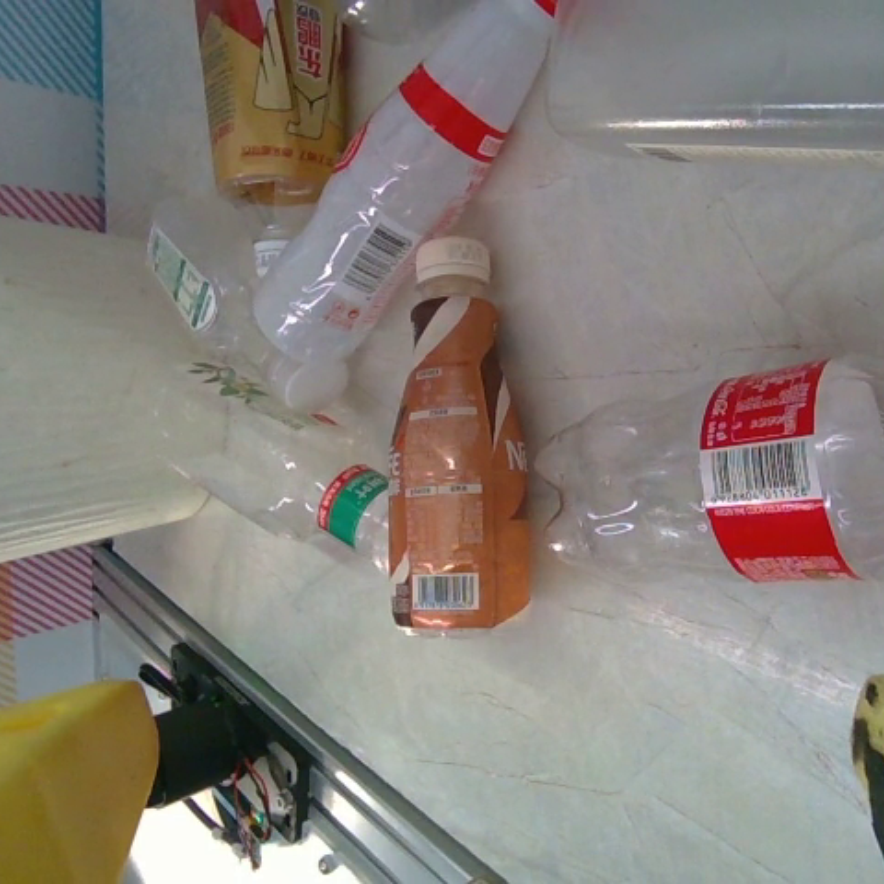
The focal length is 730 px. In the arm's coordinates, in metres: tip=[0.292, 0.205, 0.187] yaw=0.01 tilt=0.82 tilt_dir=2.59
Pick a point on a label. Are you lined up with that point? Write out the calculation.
Label: pixel (767, 470)
Going straight down, the gripper lands at: (821, 557)
Offset right in the picture: about -0.012 m
Offset up in the picture: about 0.022 m
Picture right, in the arm's axes = (cos(yaw), sin(yaw)) = (cos(0.01), sin(0.01)) = (1.000, 0.010)
Picture up, in the arm's axes = (-sin(yaw), cos(yaw)) = (-0.010, 1.000)
Move = offset right * picture right + offset up * picture up = -0.012 * (1.000, 0.010) + 0.022 * (-0.010, 1.000) = (-0.012, 0.022) m
New position = tip + move = (0.292, 0.205) + (-0.012, 0.022) = (0.280, 0.227) m
Distance to move = sqrt((-0.012)^2 + 0.022^2) = 0.025 m
Lined up (within 0.02 m)? 0.025 >= 0.02, so no
